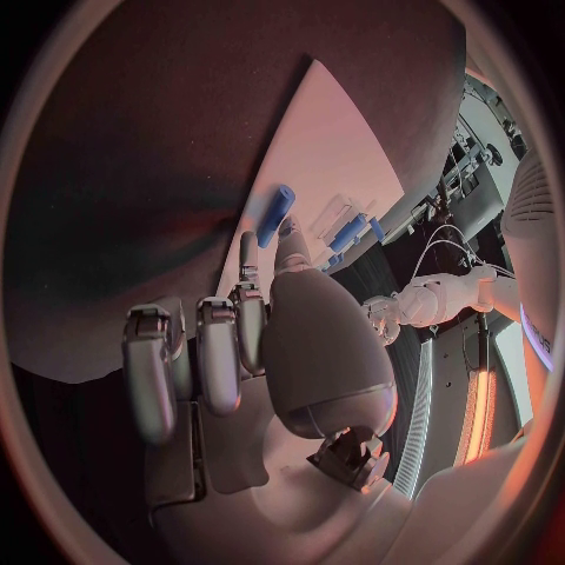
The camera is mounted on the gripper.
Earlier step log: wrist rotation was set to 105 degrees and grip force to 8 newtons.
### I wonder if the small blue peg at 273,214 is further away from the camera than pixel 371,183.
no

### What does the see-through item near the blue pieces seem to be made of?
It seems to be made of clear plastic.

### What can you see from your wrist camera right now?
A grey robotic hand reaches toward a pale sheet or panel on a dark surface with blue objects and a clear item on it, while another white robot arm and a glowing orange light strip are visible to the right.

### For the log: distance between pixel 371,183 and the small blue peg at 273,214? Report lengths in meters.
0.154

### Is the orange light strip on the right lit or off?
It is lit.

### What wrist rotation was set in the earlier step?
105 degrees

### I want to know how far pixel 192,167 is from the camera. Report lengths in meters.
0.070

